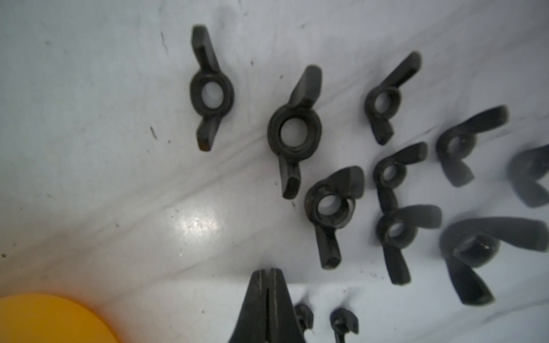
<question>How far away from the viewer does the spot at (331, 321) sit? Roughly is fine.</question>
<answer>10 centimeters.</answer>
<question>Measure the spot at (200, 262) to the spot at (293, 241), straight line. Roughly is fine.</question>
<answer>5 centimeters.</answer>
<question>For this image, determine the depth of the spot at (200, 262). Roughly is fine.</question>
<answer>10 centimeters.</answer>
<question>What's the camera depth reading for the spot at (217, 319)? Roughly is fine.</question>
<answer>11 centimeters.</answer>
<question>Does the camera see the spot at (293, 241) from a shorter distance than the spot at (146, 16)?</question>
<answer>Nope.</answer>
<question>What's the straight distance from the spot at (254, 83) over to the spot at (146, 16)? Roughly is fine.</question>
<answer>4 centimeters.</answer>
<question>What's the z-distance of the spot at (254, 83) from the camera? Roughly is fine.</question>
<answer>7 centimeters.</answer>
